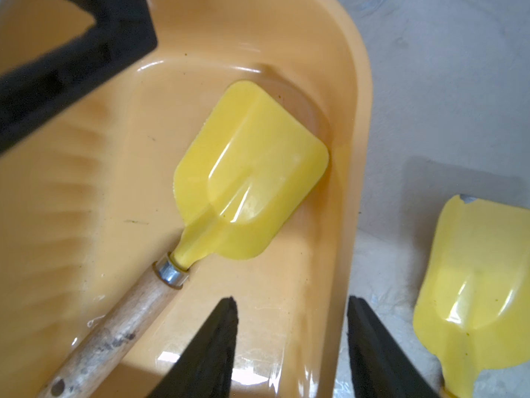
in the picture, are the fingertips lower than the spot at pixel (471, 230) yes
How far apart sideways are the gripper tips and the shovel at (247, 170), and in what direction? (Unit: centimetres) left 2.5 centimetres
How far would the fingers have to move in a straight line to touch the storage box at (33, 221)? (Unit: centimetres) 14.2 centimetres
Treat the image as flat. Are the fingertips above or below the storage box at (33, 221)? below
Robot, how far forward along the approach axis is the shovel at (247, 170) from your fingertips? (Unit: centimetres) 6.2 centimetres
